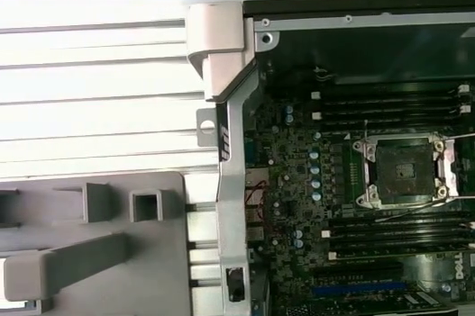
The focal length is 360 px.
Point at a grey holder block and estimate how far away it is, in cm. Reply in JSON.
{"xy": [33, 275], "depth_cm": 22.9}
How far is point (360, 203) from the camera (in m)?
0.360
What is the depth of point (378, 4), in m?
0.213
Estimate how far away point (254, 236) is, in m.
0.342
